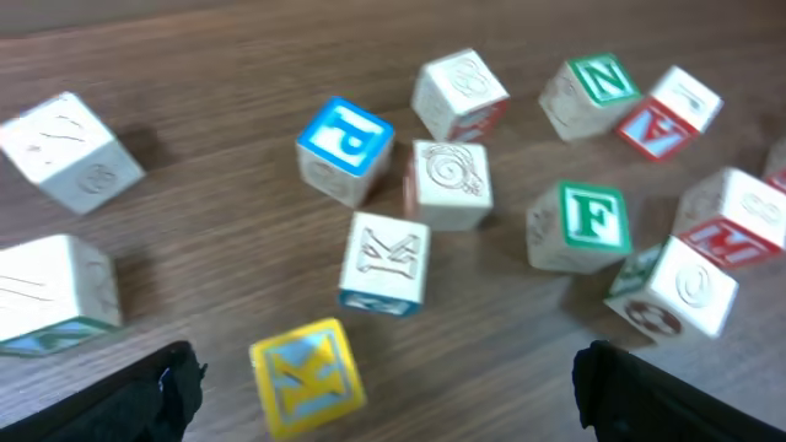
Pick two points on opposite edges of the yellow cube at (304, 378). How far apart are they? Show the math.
Actual span ≈ 3.1 cm
Endpoints: (259, 394), (354, 362)
Span in pixels = sqrt((354 - 259)^2 + (394 - 362)^2) = 100 px
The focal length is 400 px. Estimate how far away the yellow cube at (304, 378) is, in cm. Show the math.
Depth = focal length * actual span / span in pixels = 400 * 3.1 / 100 = 12.4 cm
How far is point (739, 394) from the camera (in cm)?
17.6
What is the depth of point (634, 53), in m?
0.258
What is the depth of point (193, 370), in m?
0.095
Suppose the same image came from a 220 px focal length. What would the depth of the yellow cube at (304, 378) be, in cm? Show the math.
Depth = focal length * actual span / span in pixels = 220 * 3.1 / 100 = 6.8 cm
